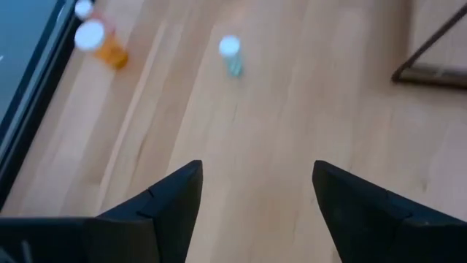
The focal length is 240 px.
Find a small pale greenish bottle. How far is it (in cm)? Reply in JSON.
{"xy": [229, 44], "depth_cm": 30.0}
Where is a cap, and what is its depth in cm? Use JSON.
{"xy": [90, 36], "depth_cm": 33.4}
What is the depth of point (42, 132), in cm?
38.2
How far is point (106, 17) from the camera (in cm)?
42.4
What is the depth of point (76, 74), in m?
0.402
